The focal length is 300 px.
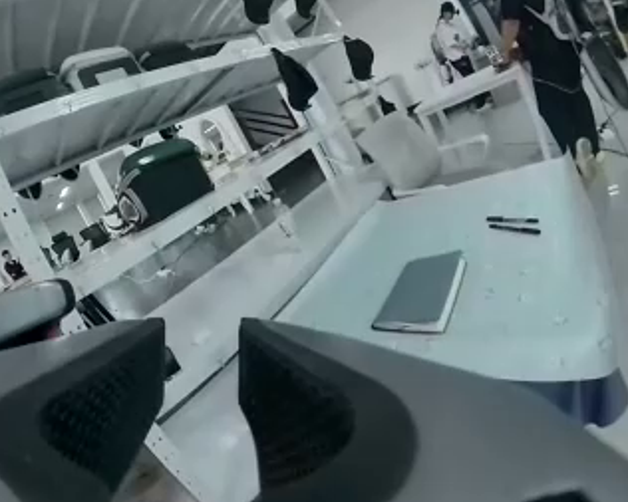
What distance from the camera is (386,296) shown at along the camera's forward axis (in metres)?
0.758

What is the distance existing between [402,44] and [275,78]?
3.632 m

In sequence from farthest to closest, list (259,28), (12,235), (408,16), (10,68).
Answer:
(408,16) → (259,28) → (10,68) → (12,235)

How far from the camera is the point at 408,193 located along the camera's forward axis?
57.70 inches

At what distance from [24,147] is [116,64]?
1.410ft

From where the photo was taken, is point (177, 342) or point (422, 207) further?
point (422, 207)

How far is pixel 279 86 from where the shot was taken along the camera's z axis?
205.2cm

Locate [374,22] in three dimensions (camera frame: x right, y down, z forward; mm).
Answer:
(1263, -3571, 4229)

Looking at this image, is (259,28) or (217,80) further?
(259,28)

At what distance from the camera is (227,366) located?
2.710 feet

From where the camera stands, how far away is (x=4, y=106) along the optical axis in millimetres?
458

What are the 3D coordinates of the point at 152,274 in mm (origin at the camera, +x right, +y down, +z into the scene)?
(-1999, 382, 3487)

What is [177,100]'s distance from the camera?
3.618 ft

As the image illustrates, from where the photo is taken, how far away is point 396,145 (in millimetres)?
1613

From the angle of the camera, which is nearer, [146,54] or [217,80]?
[146,54]

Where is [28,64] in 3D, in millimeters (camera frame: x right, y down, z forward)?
(-1065, -700, 650)

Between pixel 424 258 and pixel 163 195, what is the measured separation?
749 mm

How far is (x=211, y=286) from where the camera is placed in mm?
1247

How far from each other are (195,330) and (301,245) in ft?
1.695

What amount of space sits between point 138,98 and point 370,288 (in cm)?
93.7

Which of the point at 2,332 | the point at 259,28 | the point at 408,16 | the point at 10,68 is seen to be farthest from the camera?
the point at 408,16

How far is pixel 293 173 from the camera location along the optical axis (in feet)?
17.149

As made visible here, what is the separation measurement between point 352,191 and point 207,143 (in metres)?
3.260
